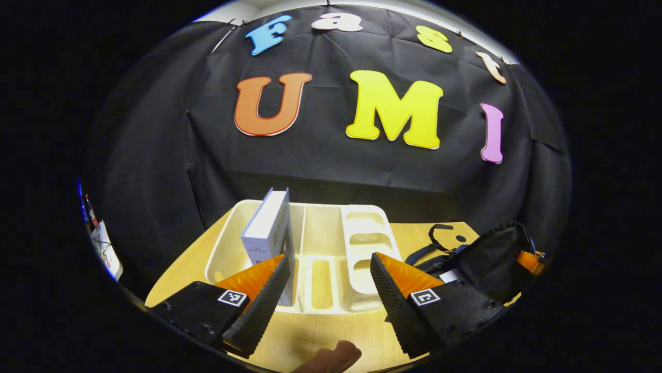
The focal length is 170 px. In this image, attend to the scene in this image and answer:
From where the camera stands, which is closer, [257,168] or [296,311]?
[296,311]

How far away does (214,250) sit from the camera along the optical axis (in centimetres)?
21.1

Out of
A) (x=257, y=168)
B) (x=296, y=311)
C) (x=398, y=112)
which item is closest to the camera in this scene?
(x=296, y=311)

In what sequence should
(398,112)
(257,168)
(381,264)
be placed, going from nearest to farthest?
(381,264) → (398,112) → (257,168)

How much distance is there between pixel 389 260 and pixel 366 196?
17.34 inches

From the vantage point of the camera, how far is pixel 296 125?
1.623ft

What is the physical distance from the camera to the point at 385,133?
1.589 feet

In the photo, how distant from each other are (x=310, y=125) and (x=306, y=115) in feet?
0.138

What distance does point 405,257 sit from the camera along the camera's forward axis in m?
0.416

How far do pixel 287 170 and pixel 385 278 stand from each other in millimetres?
502

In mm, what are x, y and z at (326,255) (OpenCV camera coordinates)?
(-11, 203, 408)

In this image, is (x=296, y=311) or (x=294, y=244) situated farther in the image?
(x=294, y=244)

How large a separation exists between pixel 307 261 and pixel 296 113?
20.04 inches

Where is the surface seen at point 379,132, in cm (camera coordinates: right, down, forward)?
(15.7, -20.7, 48.5)

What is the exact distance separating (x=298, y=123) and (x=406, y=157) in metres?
0.384

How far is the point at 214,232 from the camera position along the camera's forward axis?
17.32 inches

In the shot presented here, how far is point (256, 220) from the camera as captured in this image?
183 millimetres

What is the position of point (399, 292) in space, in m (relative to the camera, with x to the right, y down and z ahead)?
(0.042, 0.072, 0.075)

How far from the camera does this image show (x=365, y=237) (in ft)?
0.969

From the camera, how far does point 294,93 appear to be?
45.8cm

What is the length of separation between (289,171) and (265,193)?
0.139 meters

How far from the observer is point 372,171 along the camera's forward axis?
1.720ft

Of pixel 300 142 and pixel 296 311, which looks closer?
pixel 296 311
